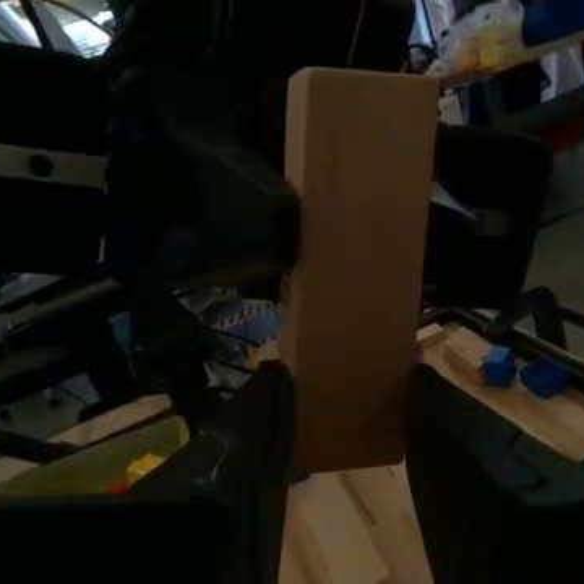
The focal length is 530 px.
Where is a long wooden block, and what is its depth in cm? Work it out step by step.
Location: (360, 112)
Edges: (335, 469), (365, 71)
Size in pixels = √((365 − 335)² + (469 − 71)²) = 399 px
Real size ≈ 7.2 cm
Distance = focal length × real size / size in pixels = 530 × 7.2 / 399 = 9.6 cm
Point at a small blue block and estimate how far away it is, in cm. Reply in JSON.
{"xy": [544, 375], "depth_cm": 52.4}
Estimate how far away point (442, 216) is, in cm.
10.5
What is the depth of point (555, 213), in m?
3.227
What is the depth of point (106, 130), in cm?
16.1
